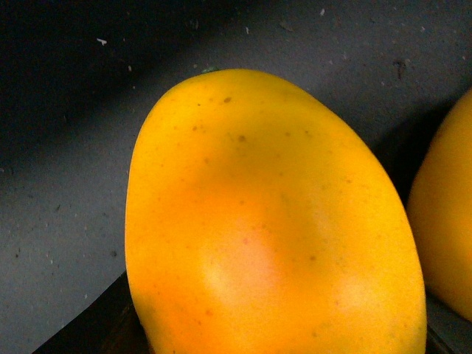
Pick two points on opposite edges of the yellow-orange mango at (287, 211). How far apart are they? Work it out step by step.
Real size ≈ 6.4 cm
Edges: (126, 211), (404, 211)
Size in the image = 404 - 126 = 278 px
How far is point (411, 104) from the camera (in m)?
0.099
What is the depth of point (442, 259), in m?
0.071
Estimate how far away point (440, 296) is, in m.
0.072
